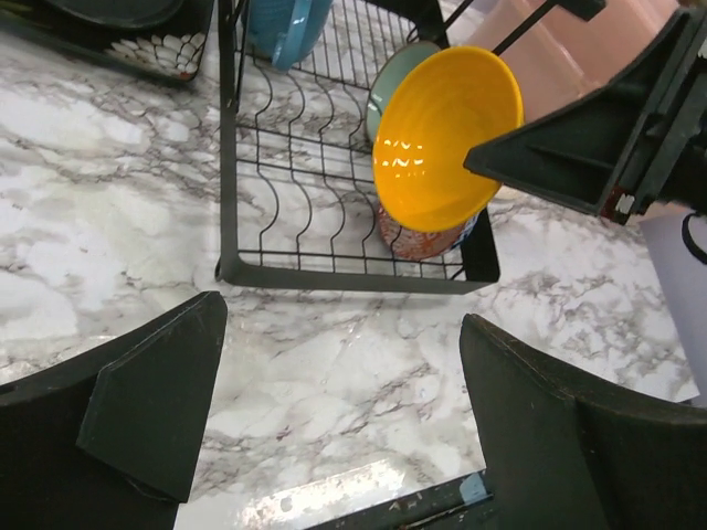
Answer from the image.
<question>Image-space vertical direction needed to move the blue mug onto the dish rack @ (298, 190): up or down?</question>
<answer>down</answer>
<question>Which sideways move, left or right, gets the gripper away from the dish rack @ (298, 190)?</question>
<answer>right</answer>
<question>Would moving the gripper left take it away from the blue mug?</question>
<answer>no</answer>
